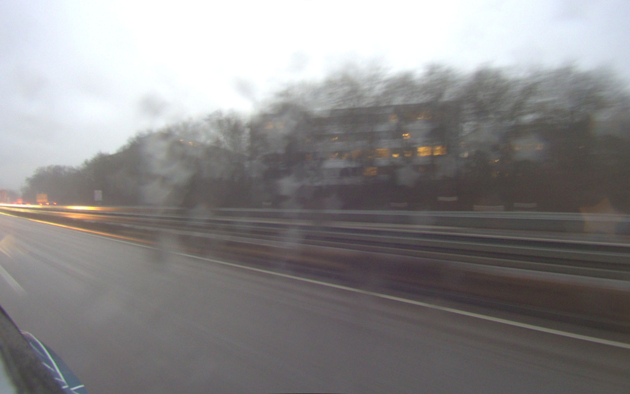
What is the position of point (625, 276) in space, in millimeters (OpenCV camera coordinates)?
(3867, 958, 4008)

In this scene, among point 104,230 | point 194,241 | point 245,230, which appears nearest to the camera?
point 245,230

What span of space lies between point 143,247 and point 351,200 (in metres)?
24.7

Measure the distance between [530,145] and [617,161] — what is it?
428 inches

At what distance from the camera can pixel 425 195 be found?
2840cm

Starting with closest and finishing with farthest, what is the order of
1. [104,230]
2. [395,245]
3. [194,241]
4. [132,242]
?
[395,245] → [194,241] → [132,242] → [104,230]

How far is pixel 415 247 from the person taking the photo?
583cm

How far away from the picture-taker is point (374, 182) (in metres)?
32.0

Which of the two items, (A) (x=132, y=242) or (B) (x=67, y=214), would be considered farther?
(B) (x=67, y=214)

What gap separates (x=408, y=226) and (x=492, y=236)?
1.38 m

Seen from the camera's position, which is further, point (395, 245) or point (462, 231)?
point (395, 245)

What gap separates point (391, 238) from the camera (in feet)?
20.1

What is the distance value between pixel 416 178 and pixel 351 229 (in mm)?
23197

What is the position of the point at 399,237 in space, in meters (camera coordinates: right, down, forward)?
(1.81, 0.82, 6.67)

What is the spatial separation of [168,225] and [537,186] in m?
25.1

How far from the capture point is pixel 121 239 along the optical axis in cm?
1357

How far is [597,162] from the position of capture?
27.7m

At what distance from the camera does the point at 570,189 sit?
25068 mm

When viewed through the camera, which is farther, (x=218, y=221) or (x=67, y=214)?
(x=67, y=214)

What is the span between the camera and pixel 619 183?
86.6 ft

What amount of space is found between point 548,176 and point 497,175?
15.2 feet

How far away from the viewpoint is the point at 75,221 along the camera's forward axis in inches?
844

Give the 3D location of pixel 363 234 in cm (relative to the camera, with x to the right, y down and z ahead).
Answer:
(116, 82, 713)
